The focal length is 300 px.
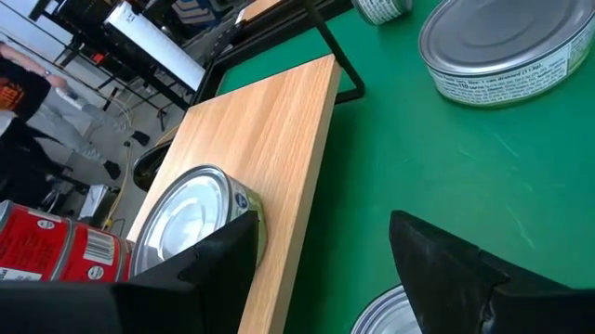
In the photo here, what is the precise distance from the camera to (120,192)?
2534 millimetres

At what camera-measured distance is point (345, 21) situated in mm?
322

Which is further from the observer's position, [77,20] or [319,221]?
[77,20]

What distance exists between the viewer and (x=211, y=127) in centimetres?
28.6

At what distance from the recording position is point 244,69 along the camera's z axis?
41.2cm

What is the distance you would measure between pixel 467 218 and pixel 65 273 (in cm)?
21.9

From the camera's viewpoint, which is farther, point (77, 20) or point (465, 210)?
point (77, 20)

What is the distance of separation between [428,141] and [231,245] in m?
0.161

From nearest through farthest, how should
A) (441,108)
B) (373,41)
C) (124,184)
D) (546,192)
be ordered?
(546,192)
(441,108)
(373,41)
(124,184)

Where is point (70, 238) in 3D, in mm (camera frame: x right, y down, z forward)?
(-135, 40, 174)

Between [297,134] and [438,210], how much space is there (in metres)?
0.099

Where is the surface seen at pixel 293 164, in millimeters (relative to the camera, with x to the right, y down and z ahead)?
(-4, -3, 192)

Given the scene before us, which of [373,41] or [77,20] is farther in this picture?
[77,20]

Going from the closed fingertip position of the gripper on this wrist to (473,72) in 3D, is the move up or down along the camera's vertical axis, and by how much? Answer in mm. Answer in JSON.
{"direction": "up", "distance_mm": 72}

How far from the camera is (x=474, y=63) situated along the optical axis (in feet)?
0.542

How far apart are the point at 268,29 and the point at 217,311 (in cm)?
39.2

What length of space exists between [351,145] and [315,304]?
11.7cm

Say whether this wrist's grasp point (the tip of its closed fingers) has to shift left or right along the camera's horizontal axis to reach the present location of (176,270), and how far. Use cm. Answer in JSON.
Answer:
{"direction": "left", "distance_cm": 3.6}

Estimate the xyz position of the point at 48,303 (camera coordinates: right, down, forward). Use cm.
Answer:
(-3.0, 1.6, 3.5)

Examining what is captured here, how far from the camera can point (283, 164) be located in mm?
198

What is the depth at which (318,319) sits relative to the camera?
7.10 inches

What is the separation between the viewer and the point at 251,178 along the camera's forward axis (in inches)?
8.30

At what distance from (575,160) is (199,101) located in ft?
1.279

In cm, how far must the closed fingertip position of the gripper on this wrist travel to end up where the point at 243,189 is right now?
8.0

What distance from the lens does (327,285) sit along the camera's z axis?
18.8 cm

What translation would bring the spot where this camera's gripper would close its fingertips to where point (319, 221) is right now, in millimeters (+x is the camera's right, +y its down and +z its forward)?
(4, 18, 106)

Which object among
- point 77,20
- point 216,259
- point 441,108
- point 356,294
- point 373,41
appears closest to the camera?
point 216,259
